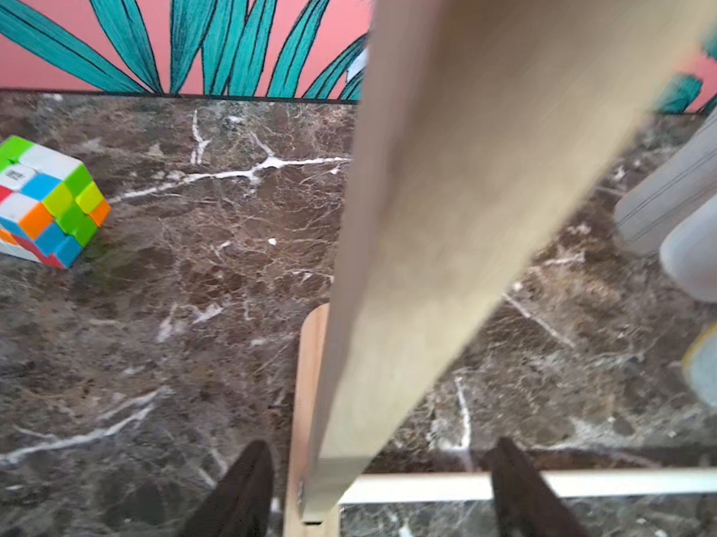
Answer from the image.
Determine the axial distance between the fingertips and the colour cube. (in cm)
Answer:
17.4 cm
Horizontal alignment with the colour cube requires moving which way, left or right?
Answer:
Left
